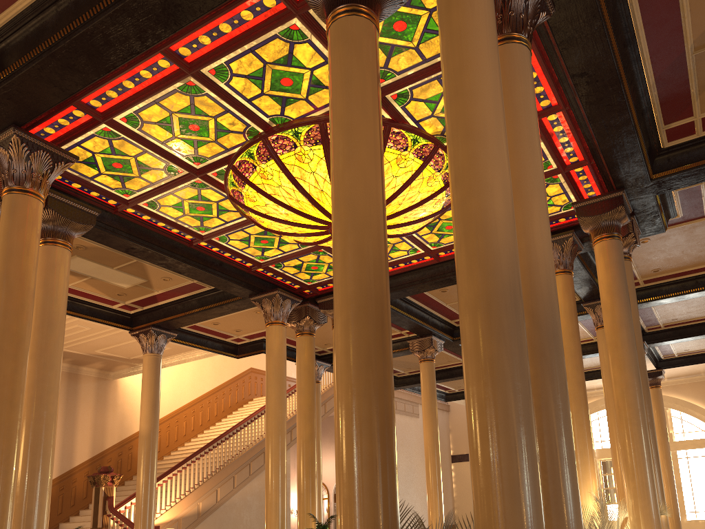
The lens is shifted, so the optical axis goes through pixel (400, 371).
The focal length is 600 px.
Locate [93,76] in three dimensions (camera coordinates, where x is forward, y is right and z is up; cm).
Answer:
(517, -267, 254)

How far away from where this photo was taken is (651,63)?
5845mm

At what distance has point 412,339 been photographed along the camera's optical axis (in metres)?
13.6

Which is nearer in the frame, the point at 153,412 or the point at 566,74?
the point at 566,74

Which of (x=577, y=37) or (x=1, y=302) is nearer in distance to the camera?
(x=577, y=37)

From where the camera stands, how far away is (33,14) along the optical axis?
4.81m

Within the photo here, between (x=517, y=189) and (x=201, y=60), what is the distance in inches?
131

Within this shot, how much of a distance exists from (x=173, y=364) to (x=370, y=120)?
13.2 m

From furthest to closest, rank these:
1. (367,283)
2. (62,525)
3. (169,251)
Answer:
(62,525)
(169,251)
(367,283)

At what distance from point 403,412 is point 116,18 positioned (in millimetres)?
19467

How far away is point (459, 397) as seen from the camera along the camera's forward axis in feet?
72.2

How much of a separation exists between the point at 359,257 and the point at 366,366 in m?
0.67

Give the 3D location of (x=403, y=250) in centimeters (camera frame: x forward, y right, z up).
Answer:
(968, 4, 195)

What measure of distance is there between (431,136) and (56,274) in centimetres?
454

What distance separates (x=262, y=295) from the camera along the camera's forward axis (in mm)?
10336

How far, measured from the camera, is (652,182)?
748cm

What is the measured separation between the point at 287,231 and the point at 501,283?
5.32 meters

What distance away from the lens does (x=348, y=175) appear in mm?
3728

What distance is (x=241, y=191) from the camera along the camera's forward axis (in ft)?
23.8

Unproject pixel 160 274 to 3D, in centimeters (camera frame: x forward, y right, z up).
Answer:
(1009, -406, 163)

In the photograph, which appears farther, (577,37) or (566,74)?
(566,74)

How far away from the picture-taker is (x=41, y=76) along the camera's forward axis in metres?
5.12

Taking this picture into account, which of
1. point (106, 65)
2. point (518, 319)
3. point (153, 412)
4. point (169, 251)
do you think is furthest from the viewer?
point (153, 412)
